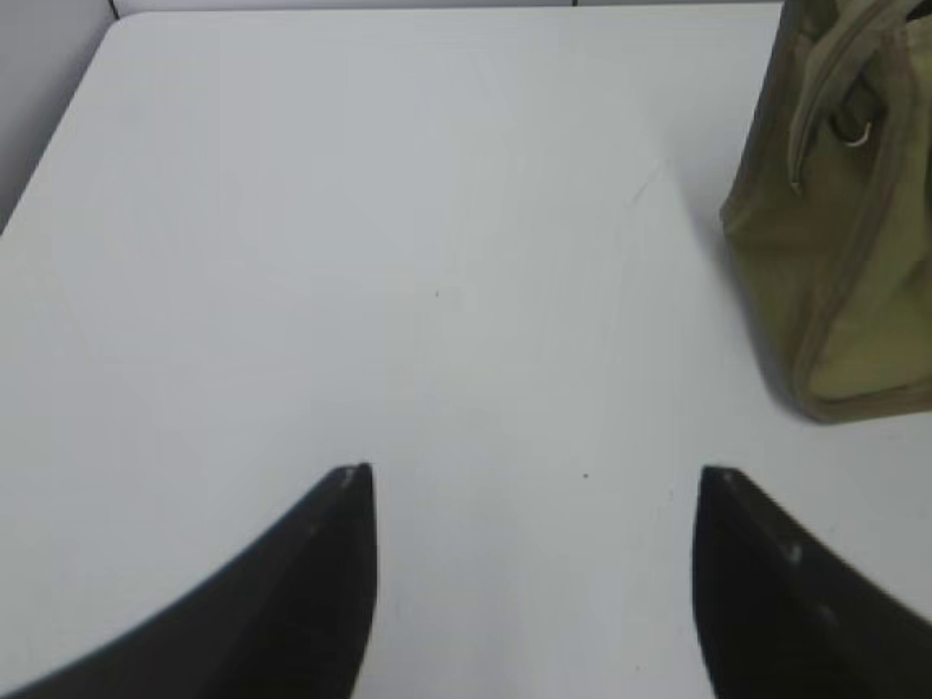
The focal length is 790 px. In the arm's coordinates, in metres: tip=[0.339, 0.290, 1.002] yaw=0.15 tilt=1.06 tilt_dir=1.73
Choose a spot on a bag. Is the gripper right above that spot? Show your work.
Bag: at (906, 225)
Spot straight below the gripper: below the picture
Gap right in the picture ≈ 0.157 m
Gap up in the picture ≈ 0.191 m
Picture right, in the arm's axes = (cos(yaw), sin(yaw)) = (cos(0.15), sin(0.15)) = (0.989, 0.149)
Picture up, in the arm's axes = (-sin(yaw), cos(yaw)) = (-0.149, 0.989)
Move = gap right × picture right + gap up × picture up = 0.157 × (0.989, 0.149) + 0.191 × (-0.149, 0.989) = (0.127, 0.212) m
Target = tip + move = (0.339, 0.290) + (0.127, 0.212) = (0.466, 0.502) m
Length of the move = √(0.127² + 0.212²) = 0.247 m
Lined up (within 0.02 m)? 0.247 ≥ 0.02, so no
